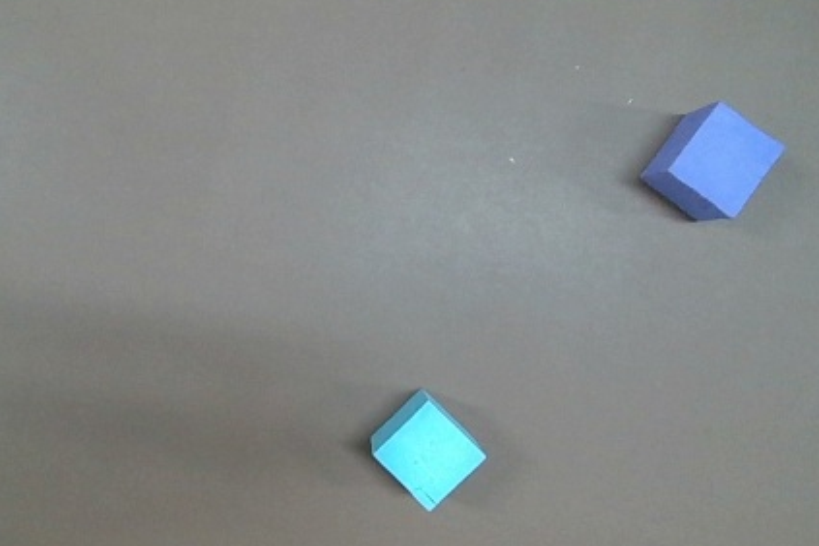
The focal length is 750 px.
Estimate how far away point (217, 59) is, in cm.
58.8
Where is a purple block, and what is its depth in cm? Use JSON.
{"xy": [713, 157], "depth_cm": 52.8}
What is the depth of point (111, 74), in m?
0.590
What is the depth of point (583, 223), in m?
0.593
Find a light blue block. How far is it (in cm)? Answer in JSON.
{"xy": [428, 450], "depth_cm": 55.4}
